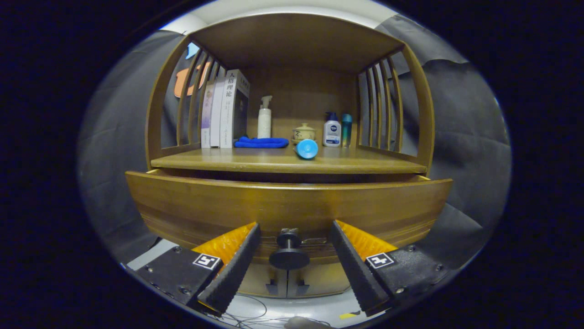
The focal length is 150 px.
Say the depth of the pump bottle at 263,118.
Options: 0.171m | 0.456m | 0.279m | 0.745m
0.456m

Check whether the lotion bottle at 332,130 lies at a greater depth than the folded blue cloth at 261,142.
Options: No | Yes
Yes

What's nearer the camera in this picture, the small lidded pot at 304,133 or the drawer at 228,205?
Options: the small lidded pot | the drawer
the drawer

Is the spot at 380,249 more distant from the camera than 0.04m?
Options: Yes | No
Yes

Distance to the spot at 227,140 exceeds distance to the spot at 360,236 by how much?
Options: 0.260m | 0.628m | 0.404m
0.260m

